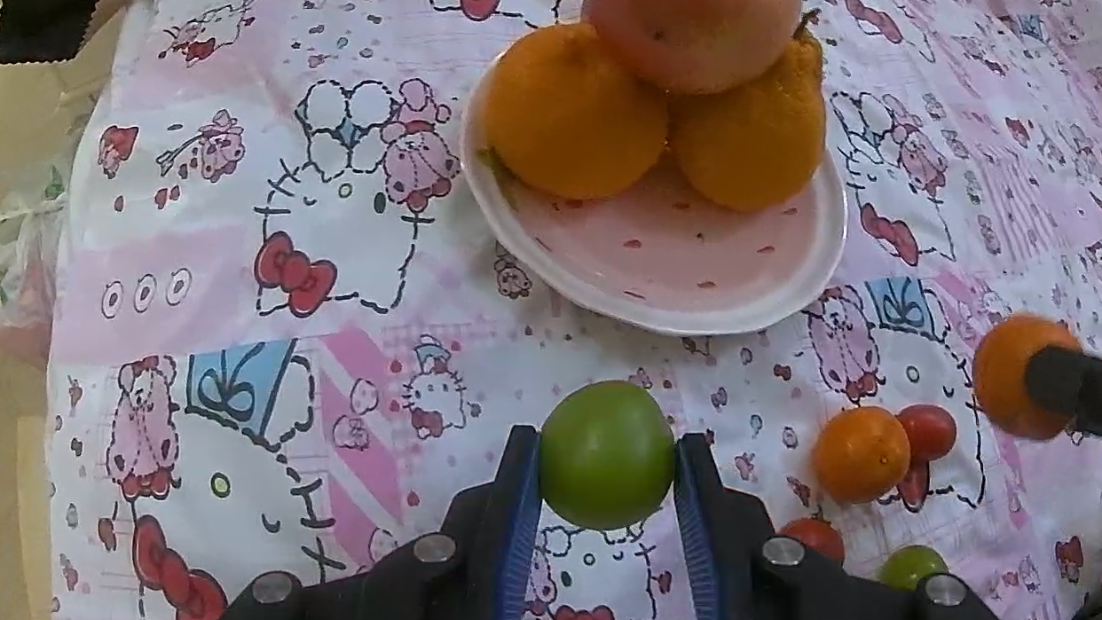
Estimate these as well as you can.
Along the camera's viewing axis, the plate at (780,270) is 0.257 m out.
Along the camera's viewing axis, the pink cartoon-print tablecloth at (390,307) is 0.208 m out.
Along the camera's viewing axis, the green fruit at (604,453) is 0.108 m out.
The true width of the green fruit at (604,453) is 0.029 m.
